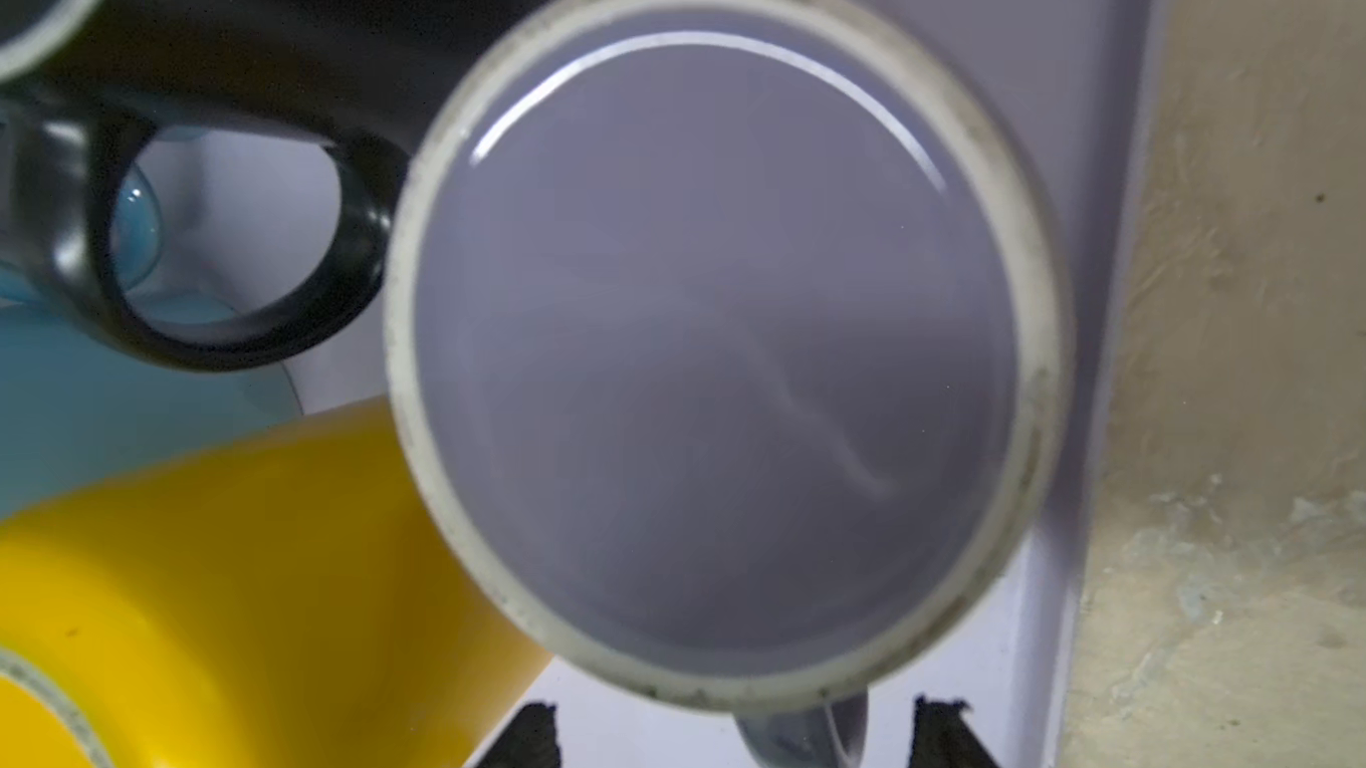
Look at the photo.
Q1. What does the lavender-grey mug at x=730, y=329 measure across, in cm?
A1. 7.3 cm

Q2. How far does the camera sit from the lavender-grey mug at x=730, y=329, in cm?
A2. 7.1 cm

